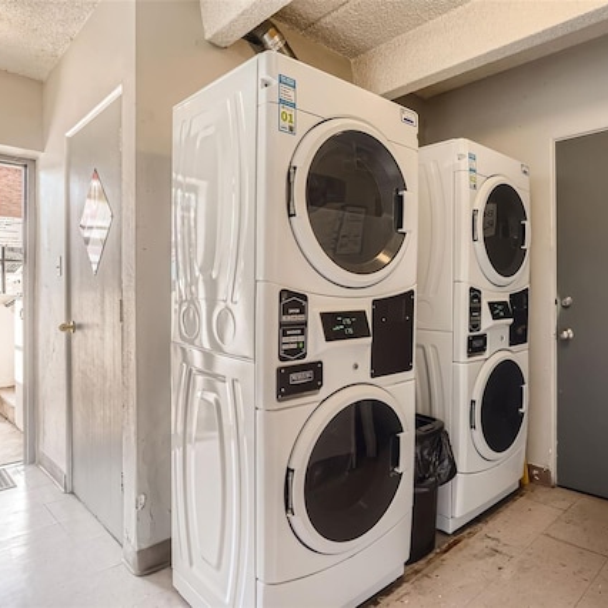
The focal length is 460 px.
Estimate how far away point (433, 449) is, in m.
2.12
